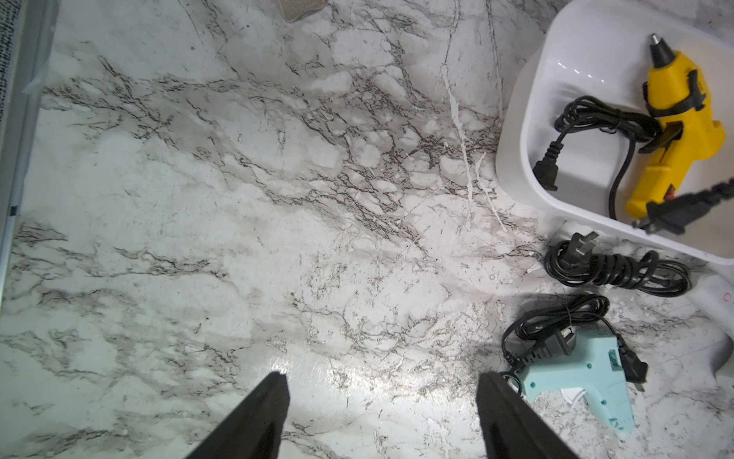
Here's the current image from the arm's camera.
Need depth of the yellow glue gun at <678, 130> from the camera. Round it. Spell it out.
Nine inches
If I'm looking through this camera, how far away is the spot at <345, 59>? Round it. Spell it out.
Ten inches
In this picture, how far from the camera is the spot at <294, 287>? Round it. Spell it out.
Ten inches
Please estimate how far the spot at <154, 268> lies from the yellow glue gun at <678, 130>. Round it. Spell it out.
Twenty inches
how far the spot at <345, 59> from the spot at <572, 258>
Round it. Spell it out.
Eleven inches
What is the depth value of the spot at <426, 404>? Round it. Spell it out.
Ten inches
